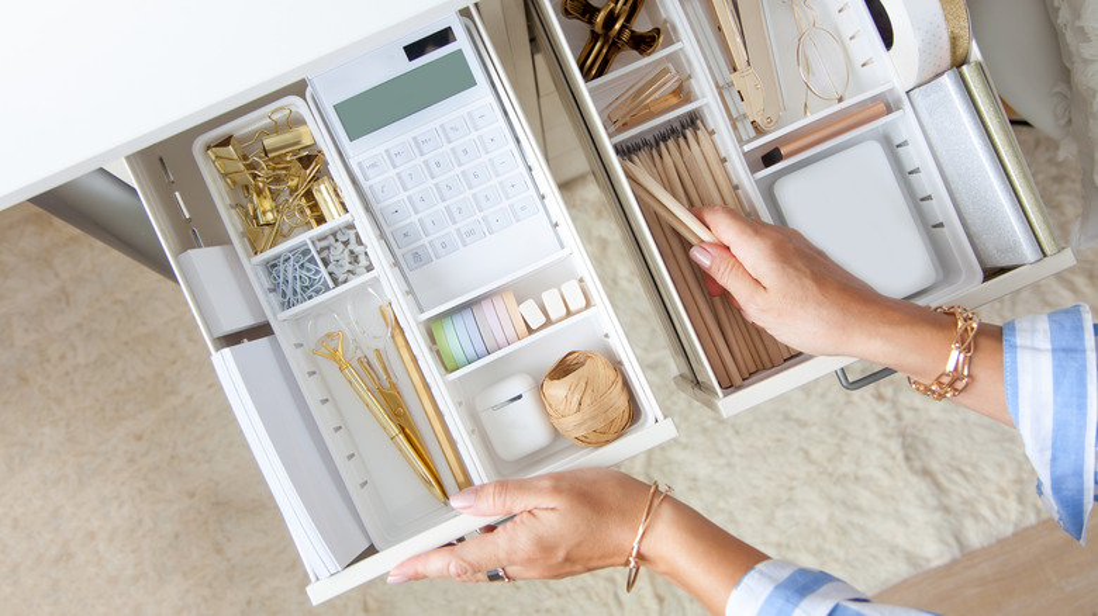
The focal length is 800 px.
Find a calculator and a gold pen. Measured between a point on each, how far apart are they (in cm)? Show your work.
Calculator: at (438, 162), depth ≈ 52.7 cm
Gold pen: at (427, 398), depth ≈ 54.2 cm
Offset in the image plane ≈ 15.9 cm
Depth offset = 54.2 - 52.7 = 1.5 cm
Straight-line distance = sqrt(offset in the image plane^2 + depth offset^2) = sqrt(15.9^2 + 1.5^2) = 16.0 cm
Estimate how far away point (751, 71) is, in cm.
55.8
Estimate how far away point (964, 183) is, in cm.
52.7
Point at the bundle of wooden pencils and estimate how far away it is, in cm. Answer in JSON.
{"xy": [697, 186], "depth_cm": 55.9}
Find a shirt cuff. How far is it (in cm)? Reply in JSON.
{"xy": [1056, 408], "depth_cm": 43.4}
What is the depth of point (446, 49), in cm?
50.8
